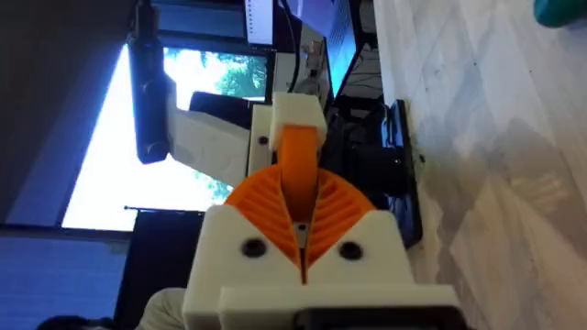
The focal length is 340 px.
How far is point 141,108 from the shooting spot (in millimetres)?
309

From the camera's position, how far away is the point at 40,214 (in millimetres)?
2463

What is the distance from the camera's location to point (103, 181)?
104.64 inches

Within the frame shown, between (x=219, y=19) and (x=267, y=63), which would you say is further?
(x=219, y=19)

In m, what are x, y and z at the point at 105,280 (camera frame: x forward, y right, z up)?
(2.335, -1.335, -0.848)

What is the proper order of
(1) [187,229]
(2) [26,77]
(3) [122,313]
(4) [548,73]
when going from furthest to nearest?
(2) [26,77] → (1) [187,229] → (3) [122,313] → (4) [548,73]

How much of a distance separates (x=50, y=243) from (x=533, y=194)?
2956 millimetres

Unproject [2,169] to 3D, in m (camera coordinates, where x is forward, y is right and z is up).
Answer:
(2.548, -2.244, -0.073)

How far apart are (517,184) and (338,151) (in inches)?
6.93

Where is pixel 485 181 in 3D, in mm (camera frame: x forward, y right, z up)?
(274, 154, -18)

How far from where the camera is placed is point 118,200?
262.0cm

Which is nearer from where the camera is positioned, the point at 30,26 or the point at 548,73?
the point at 548,73

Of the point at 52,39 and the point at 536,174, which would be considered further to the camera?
the point at 52,39

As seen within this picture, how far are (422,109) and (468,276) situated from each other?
0.658 ft

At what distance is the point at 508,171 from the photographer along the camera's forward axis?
249mm

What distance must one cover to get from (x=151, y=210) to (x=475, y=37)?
83.83 inches

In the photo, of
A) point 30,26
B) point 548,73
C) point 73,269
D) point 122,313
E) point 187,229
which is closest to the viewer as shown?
point 548,73

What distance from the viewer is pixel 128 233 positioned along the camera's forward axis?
2.486 metres

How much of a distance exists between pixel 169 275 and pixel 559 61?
2049 millimetres

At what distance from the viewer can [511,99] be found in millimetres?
251

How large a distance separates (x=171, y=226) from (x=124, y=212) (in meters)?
0.786

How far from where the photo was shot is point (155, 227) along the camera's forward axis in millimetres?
2036

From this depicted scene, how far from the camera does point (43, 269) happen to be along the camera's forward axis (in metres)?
2.318
